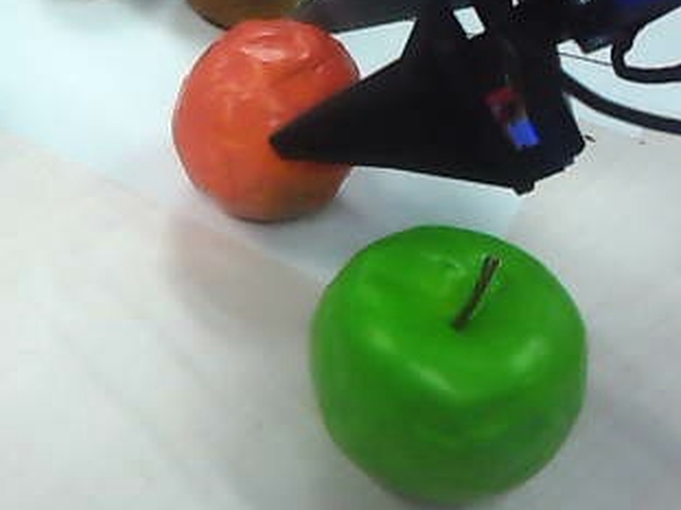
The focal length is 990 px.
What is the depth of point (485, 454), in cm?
27.2
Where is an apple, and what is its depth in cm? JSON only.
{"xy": [447, 342], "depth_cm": 27.8}
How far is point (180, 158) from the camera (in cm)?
38.8
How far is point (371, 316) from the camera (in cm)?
28.5
